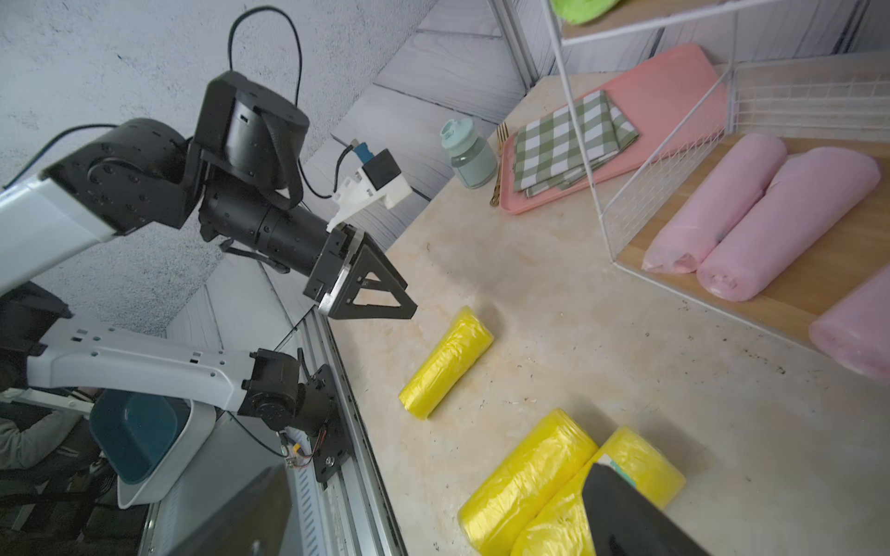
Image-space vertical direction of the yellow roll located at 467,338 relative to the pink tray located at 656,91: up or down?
down
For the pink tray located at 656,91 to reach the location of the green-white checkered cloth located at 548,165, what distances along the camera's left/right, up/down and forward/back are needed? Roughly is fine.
left: 0.14m, down: 0.08m and forward: 0.04m
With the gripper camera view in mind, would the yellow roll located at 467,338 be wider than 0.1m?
nope
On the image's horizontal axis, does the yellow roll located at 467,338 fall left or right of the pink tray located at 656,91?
left
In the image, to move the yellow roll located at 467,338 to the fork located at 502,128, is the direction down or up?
up
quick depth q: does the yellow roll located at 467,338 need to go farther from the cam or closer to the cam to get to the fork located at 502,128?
farther
